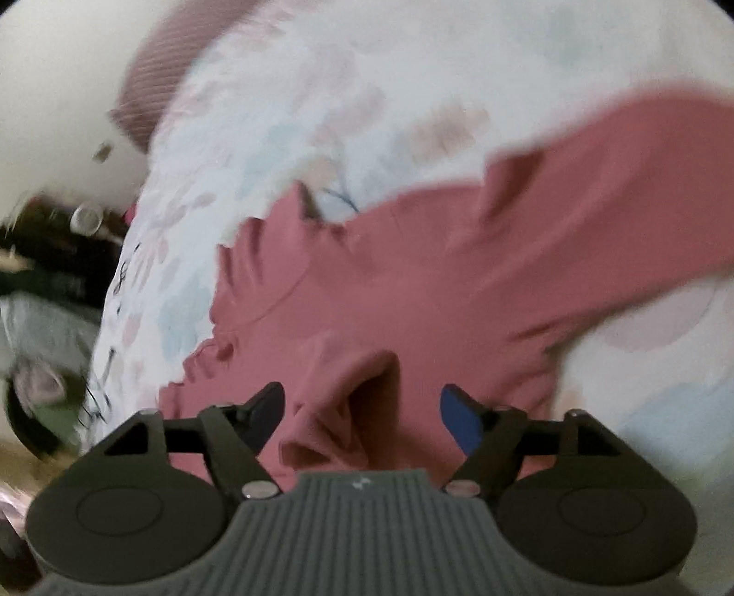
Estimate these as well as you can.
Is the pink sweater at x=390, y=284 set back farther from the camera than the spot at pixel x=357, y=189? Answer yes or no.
No

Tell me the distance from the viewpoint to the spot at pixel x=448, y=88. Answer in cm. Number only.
27

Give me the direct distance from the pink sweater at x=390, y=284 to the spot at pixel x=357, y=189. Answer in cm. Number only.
11

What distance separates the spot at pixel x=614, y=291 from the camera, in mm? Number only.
142

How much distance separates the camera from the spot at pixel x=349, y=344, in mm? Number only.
225

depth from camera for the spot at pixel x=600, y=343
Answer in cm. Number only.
14

